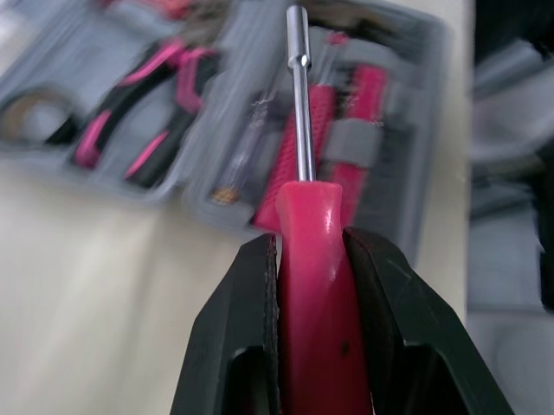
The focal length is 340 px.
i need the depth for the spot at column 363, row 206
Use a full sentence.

Seen from the camera, the spot at column 363, row 206 lies at a depth of 17.5 centimetres.

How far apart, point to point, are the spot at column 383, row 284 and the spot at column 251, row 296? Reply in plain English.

Straight-line distance, the spot at column 383, row 284 to the spot at column 251, row 296: 2.6 centimetres.

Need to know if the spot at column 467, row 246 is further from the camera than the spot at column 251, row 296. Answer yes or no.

yes

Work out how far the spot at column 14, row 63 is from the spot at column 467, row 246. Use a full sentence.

From the spot at column 14, row 63 to the spot at column 467, row 246 it is 26.7 centimetres.

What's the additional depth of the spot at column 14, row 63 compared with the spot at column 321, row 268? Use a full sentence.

The spot at column 14, row 63 is farther from the camera than the spot at column 321, row 268 by 10.3 centimetres.

